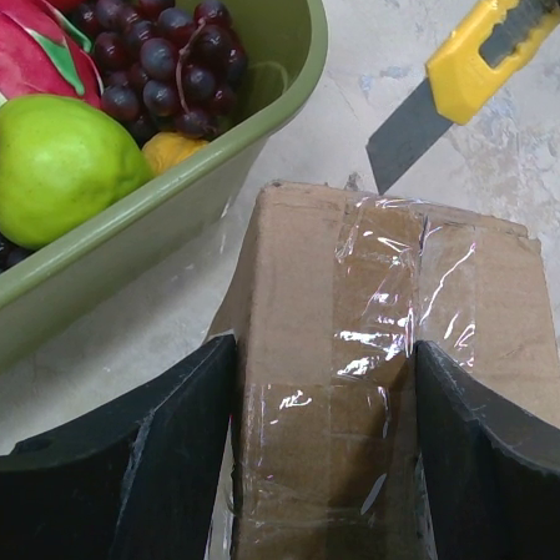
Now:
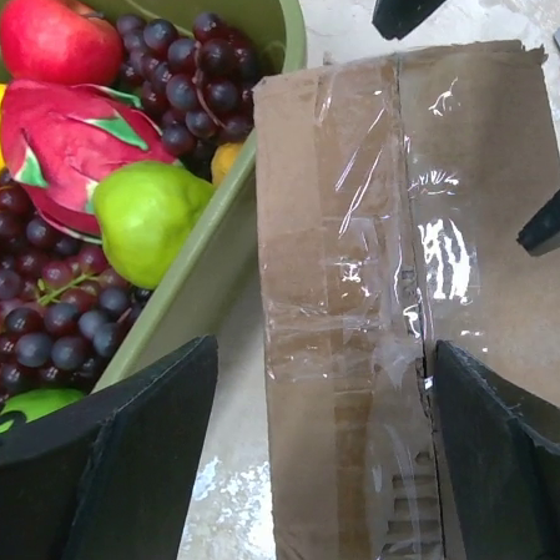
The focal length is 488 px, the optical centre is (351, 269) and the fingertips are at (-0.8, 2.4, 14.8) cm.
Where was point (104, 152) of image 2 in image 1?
[29, 72]
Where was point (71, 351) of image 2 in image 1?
out of view
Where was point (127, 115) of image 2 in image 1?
[74, 51]
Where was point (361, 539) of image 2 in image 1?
out of view
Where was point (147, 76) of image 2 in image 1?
[118, 27]
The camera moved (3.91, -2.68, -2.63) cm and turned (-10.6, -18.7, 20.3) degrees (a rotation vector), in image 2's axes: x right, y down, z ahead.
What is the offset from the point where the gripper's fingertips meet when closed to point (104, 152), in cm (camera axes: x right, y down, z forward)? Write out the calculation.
In image 1: (29, 72)
Lens distortion: small
Without the rotation = (29, 72) rotated by (10.6, 18.7, -20.3) degrees = (152, 92)
Shift in y = 92 - 152 = -60 px
Pixels from centre = 92 - 269 = -177 px
Depth = (focal length * move down - pixels from centre * move ahead) / shift = (488 * (-2.68) - (-177) * (-2.63)) / (-60) = (-1307.84 - 465.51) / (-60) = -1773.35 / (-60) = 29.6 cm
Right of the camera ~ -15.1 cm
Down from the camera ~ -7.2 cm
Offset = (right, down, depth) - fingertips = (-15.1, -7.2, 29.6) - (-0.8, 2.4, 14.8) = (-14.3, -9.6, 14.8) cm
Is that point where the fingertips would close? no
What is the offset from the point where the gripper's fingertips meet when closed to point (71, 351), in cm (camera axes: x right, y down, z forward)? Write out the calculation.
In image 1: out of view, so can't triangulate
Depth ~ 28.8 cm
Right of the camera ~ -16.7 cm
Down from the camera ~ 4.9 cm
Offset = (right, down, depth) - fingertips = (-16.7, 4.9, 28.8) - (-0.8, 2.4, 14.8) = (-15.9, 2.5, 14.0) cm
Is that point where the fingertips would close? no
